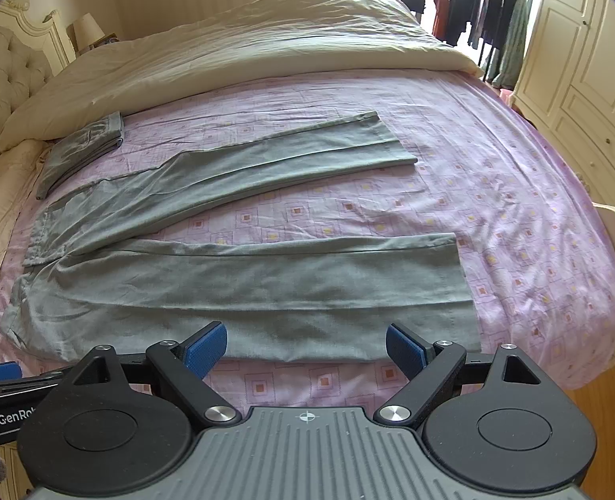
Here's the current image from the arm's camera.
[request] how much behind point <483, 319> is the duvet @ <249, 45>
[centimeters] Roughly is fine.
[reply] Around 47 centimetres
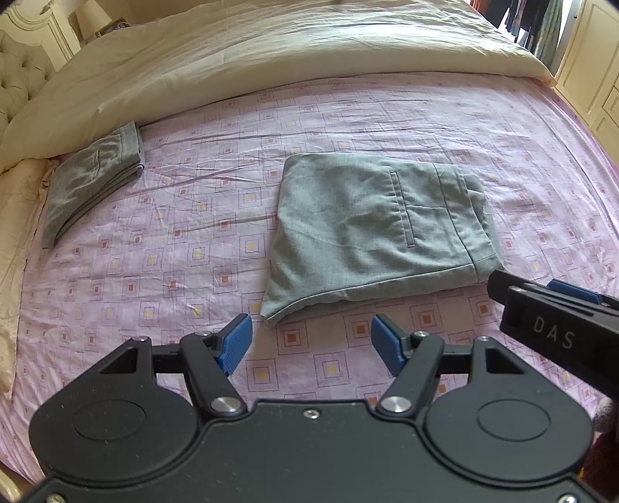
[request] how much behind point <355, 442> is the cream duvet @ <252, 53>
[centimeters] Roughly is fine.
[reply] Around 49 centimetres
